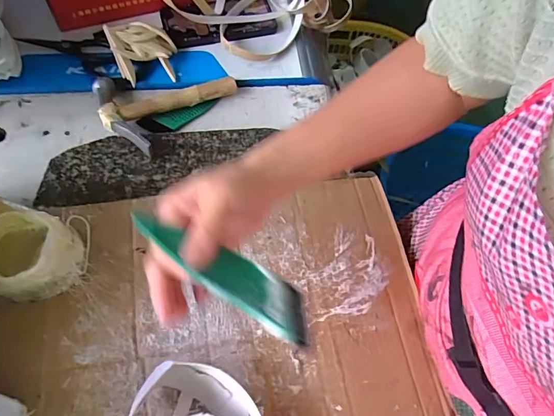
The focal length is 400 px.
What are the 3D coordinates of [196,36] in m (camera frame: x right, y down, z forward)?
(-0.117, -0.248, 0.577)

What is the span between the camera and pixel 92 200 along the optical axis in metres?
0.448

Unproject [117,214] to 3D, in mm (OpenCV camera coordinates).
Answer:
(-177, 7, 434)

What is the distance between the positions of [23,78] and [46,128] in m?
0.085

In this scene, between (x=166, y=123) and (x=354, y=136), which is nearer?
(x=354, y=136)

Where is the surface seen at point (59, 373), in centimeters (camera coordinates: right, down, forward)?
(-20.2, 15.3, 36.1)

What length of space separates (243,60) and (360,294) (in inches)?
14.07

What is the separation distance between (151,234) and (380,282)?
275 mm

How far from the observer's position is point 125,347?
0.378 m

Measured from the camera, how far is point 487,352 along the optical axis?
0.984 feet

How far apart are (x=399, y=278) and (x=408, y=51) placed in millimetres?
235

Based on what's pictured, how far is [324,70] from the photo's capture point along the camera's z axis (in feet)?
4.385

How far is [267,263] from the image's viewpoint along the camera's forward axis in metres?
0.435

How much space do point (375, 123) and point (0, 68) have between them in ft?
1.541

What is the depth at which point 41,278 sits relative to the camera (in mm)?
356

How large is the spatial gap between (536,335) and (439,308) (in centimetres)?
18.0

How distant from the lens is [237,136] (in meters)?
0.511

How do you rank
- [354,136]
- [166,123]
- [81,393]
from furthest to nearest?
[166,123] > [81,393] > [354,136]

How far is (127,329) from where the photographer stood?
38.6cm

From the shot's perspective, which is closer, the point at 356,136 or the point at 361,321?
the point at 356,136

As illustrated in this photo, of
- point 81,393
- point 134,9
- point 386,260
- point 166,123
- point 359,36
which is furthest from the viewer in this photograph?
point 359,36

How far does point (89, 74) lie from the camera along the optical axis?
0.537 metres

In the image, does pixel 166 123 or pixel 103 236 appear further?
pixel 166 123
